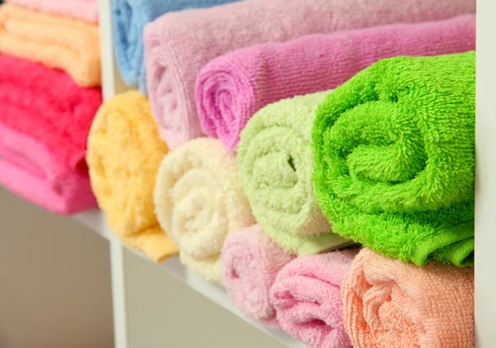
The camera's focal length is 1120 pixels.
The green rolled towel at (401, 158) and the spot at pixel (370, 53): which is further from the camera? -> The spot at pixel (370, 53).
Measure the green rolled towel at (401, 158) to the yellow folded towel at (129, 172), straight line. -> 38.5 cm.
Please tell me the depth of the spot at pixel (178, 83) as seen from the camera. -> 96.3 cm.
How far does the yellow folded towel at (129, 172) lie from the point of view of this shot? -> 105.3 cm.
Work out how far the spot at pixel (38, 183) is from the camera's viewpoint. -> 119.5 cm.
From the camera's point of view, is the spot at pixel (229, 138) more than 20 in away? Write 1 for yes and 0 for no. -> 1
